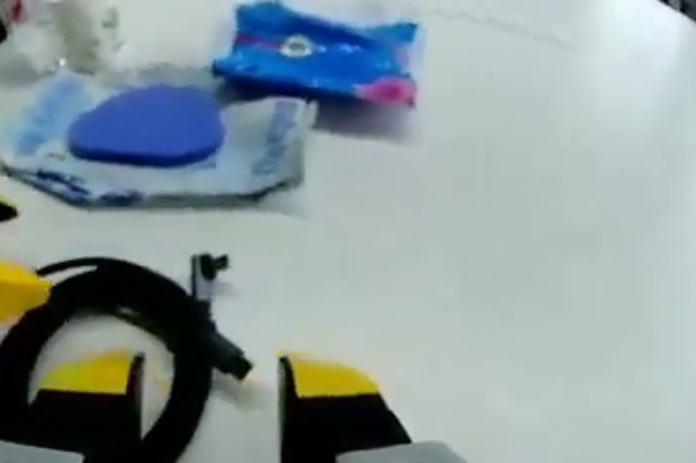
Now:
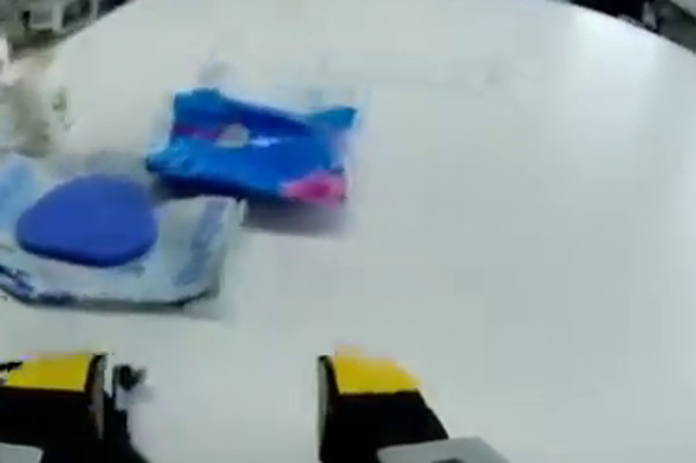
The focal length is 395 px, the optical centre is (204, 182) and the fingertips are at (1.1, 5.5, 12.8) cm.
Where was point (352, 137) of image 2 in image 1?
[413, 53]
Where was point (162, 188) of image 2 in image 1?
[228, 91]
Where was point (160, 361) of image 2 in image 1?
[239, 252]
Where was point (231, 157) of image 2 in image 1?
[297, 63]
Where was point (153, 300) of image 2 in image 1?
[228, 192]
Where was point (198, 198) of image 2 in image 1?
[265, 100]
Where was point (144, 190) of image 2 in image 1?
[207, 95]
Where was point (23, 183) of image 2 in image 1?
[73, 96]
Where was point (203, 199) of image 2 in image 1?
[272, 101]
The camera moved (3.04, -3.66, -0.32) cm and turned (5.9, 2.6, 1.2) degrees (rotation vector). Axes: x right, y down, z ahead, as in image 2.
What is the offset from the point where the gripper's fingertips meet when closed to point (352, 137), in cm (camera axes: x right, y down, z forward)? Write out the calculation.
In image 1: (413, 53)
Lens distortion: too large to triangulate
Estimated depth ≈ 22.9 cm
Right of the camera ≈ 9.0 cm
Down from the camera ≈ -2.8 cm
Offset = (right, down, depth) − fingertips = (9.0, -2.8, 22.9) − (1.1, 5.5, 12.8) = (7.9, -8.3, 10.1) cm
Would closing now pinch that exact spot? no
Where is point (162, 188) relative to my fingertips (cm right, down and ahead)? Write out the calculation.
In image 1: (228, 91)
Lens distortion: small
Corrected for the turn = (228, 91) rotated by (-5.9, -2.6, -1.2) degrees = (208, 133)
Parallax in y = 133 − 188 = -55 px
Pixels from centre = 133 − 182 = -49 px
Depth = (focal length × move down − pixels from centre × move ahead) ÷ parallax = (395 × (-3.66) − (-49) × (-0.32)) ÷ (-55) = (-1445.7 − 15.68) ÷ (-55) = -1461.38 ÷ (-55) = 26.6 cm
Right of the camera = (x − centre x) × depth ÷ focal length = (162 − 204) × 26.6 ÷ 395 = -2.8 cm
Down from the camera = (y − centre y) × depth ÷ focal length = (188 − 182) × 26.6 ÷ 395 = 0.4 cm
Offset = (right, down, depth) − fingertips = (-2.8, 0.4, 26.6) − (1.1, 5.5, 12.8) = (-3.9, -5.1, 13.8) cm
Would closing now pinch that exact spot? no
